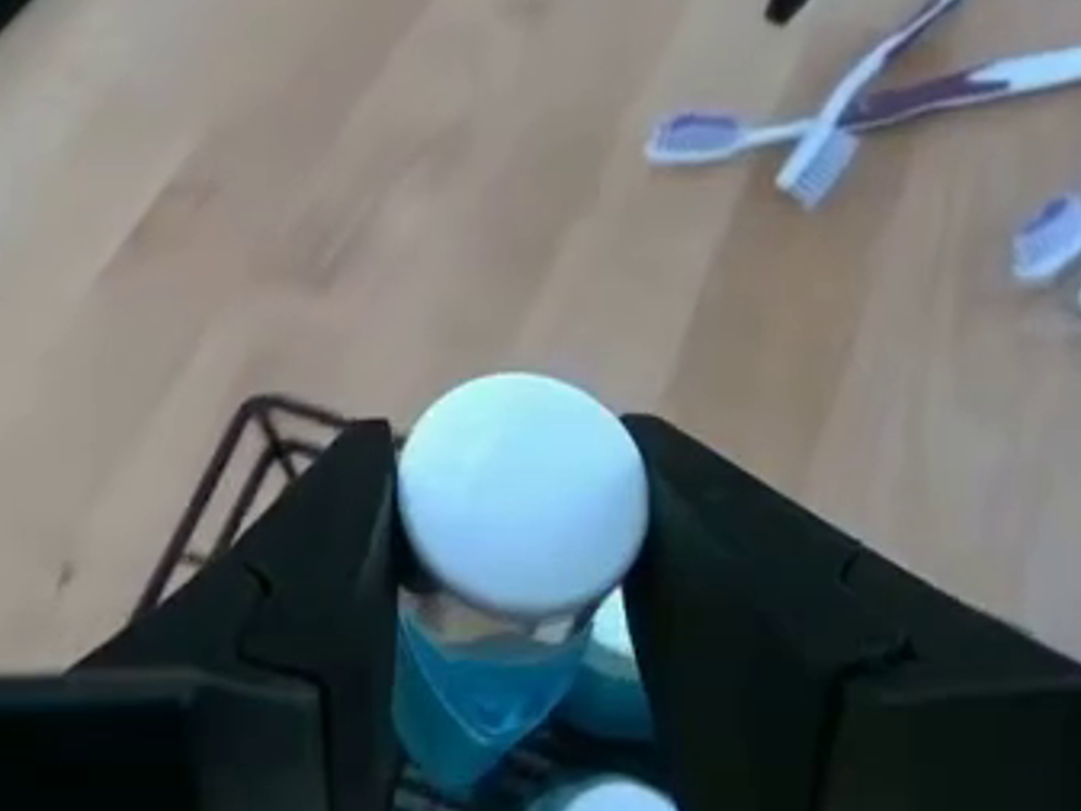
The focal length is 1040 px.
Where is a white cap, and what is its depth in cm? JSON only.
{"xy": [518, 472], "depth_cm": 9.1}
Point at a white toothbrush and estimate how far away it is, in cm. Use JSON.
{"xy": [1053, 235], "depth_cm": 31.3}
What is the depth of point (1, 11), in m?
0.42
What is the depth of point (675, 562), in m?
0.08
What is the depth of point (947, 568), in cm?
27.2
